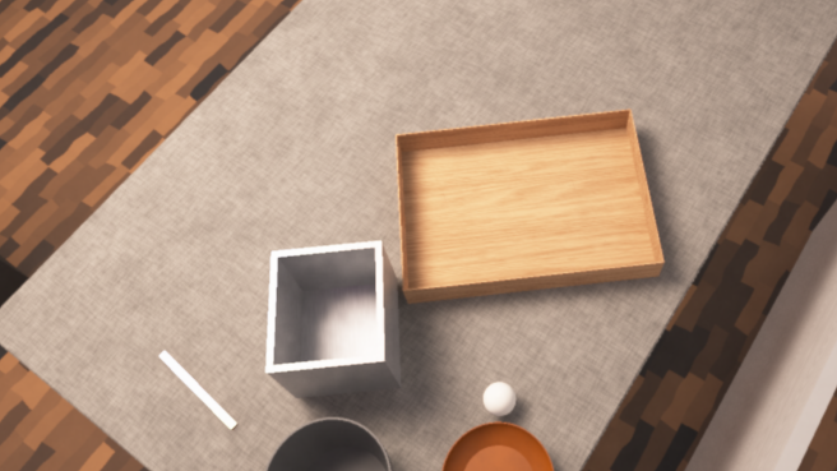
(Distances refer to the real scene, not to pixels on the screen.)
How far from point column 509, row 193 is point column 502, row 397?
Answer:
About 29.7 centimetres
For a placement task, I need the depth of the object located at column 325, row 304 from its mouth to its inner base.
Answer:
About 12.2 centimetres
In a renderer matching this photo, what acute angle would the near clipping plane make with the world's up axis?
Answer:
About 65 degrees
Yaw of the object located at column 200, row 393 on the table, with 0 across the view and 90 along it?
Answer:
About 43 degrees
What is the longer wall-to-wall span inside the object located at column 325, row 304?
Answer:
About 13.3 centimetres
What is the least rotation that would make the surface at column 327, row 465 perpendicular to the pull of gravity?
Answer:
About 0 degrees
